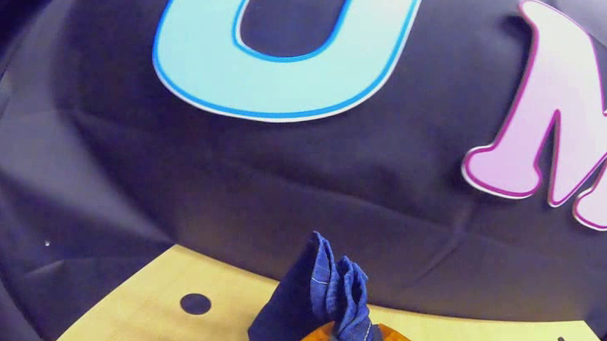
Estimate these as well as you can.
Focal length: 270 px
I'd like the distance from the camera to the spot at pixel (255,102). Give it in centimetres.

27.7 centimetres

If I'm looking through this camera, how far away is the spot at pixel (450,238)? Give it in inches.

11.7 inches

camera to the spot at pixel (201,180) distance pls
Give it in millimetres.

359 millimetres

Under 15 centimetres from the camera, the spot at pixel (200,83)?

No

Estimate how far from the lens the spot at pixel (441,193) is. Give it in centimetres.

27.2 centimetres

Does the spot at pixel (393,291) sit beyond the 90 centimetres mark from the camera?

No

